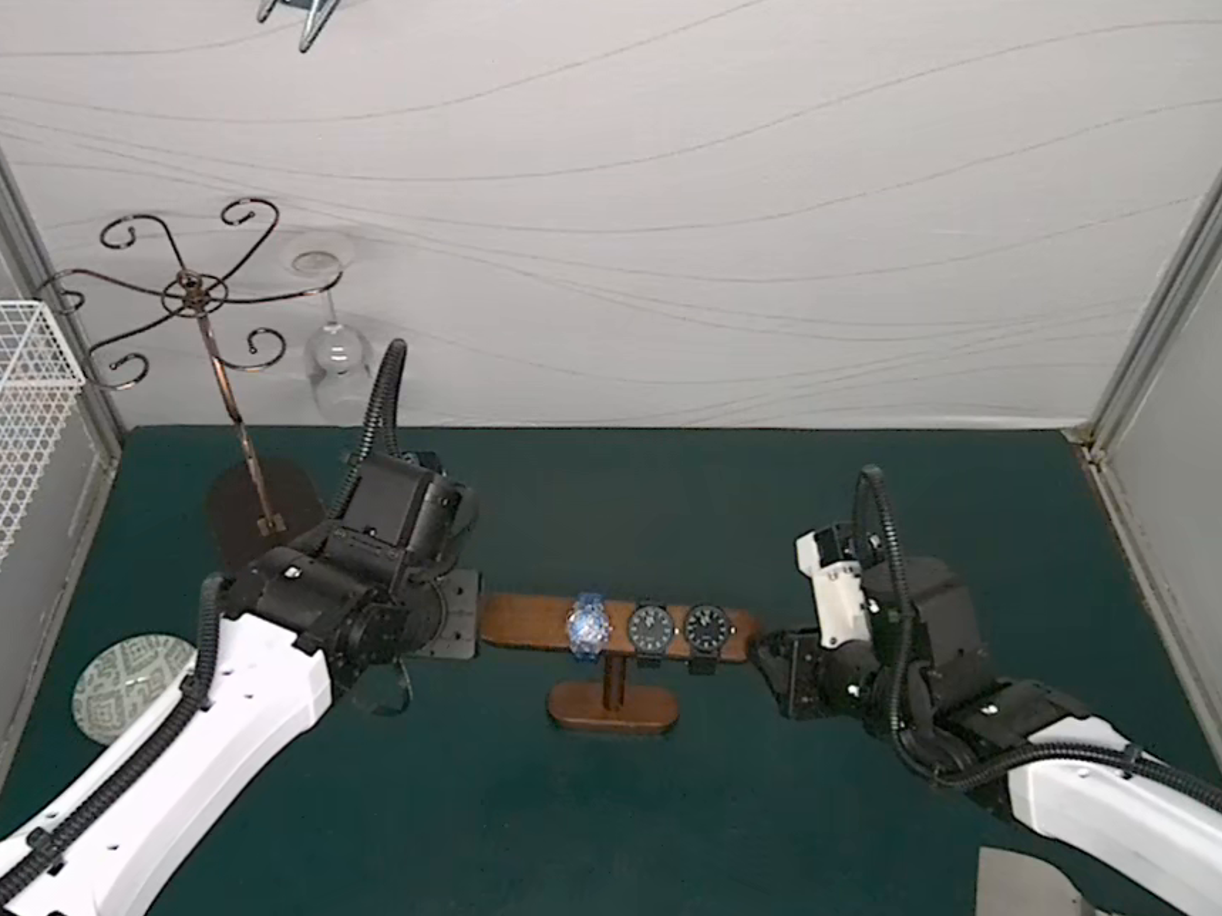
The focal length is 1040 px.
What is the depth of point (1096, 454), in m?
1.262
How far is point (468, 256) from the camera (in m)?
1.127
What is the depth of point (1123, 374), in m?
1.188
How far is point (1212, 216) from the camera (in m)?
1.028
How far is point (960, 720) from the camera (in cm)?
64.3
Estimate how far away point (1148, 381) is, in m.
1.186
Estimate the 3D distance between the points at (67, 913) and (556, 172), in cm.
76.2
